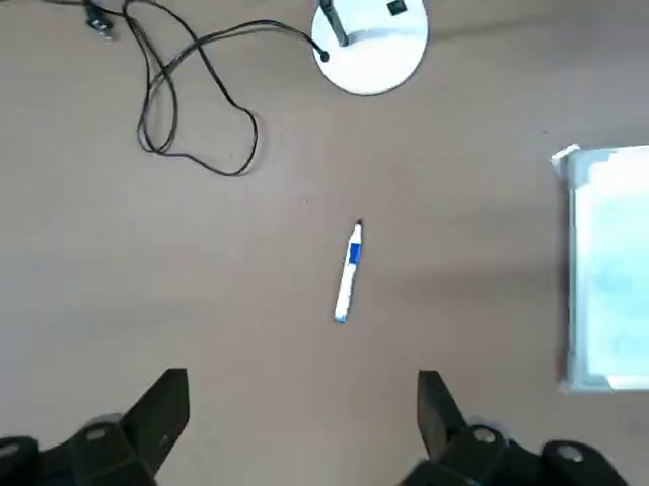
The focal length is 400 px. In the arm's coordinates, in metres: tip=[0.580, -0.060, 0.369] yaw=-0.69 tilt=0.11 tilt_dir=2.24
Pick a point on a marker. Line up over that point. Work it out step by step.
Marker: pixel (352, 258)
Going straight down, the gripper lands at: (353, 259)
Gap right in the picture ≈ -0.001 m
Gap up in the picture ≈ 0.002 m
Picture right, in the arm's axes = (cos(yaw), sin(yaw)) = (cos(-0.69), sin(-0.69)) = (0.771, -0.637)
Picture up, in the arm's axes = (-sin(yaw), cos(yaw)) = (0.637, 0.771)
Move = gap right × picture right + gap up × picture up = -0.001 × (0.771, -0.637) + 0.002 × (0.637, 0.771) = (0.001, 0.002) m
New position = tip + move = (0.580, -0.060) + (0.001, 0.002) = (0.581, -0.058) m
Length of the move = √(0.001² + 0.002²) = 0.002 m
Lined up before the move (within 0.02 m)? 0.002 < 0.02, so yes
